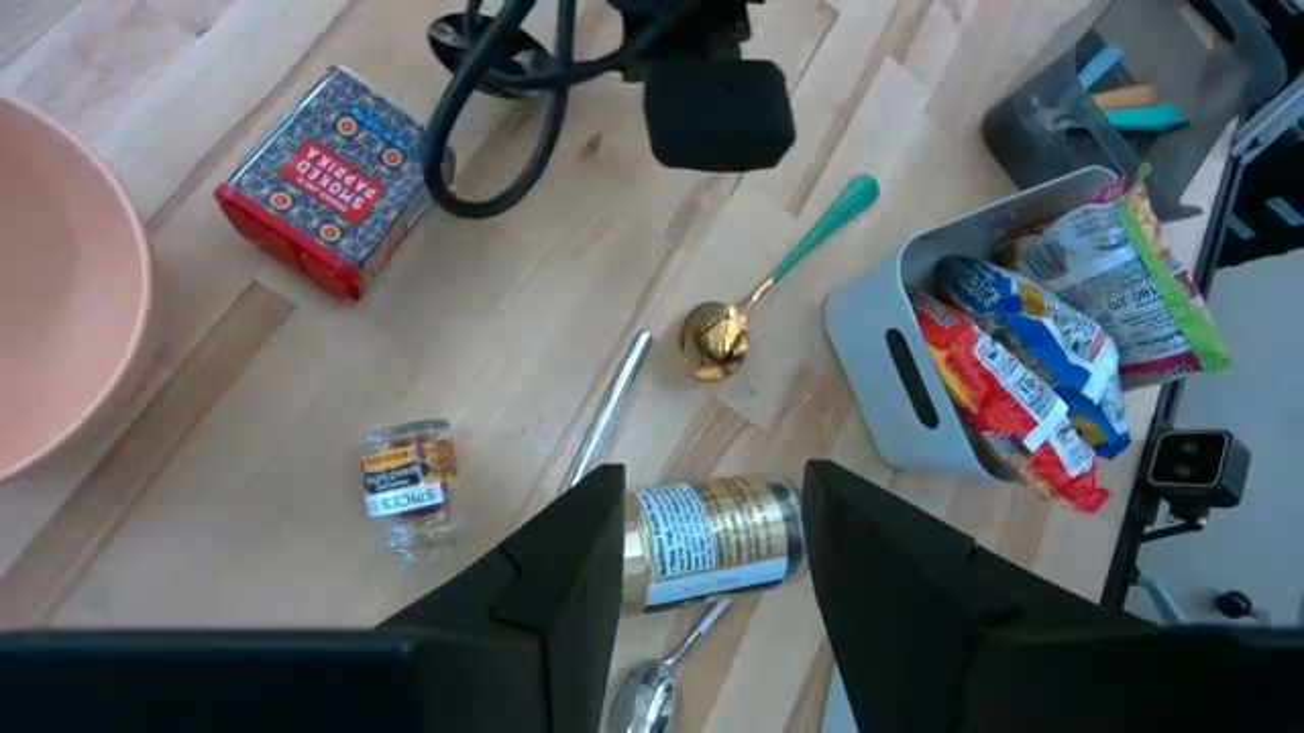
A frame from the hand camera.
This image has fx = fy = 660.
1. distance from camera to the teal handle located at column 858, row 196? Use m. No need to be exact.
around 0.43m
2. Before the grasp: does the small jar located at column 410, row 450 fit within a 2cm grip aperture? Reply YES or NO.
NO
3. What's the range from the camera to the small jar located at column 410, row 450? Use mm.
around 281mm
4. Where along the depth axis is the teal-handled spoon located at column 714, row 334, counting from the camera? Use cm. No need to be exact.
around 35cm
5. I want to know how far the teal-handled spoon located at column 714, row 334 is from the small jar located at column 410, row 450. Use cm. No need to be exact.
around 16cm
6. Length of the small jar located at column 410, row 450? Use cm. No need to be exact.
around 6cm
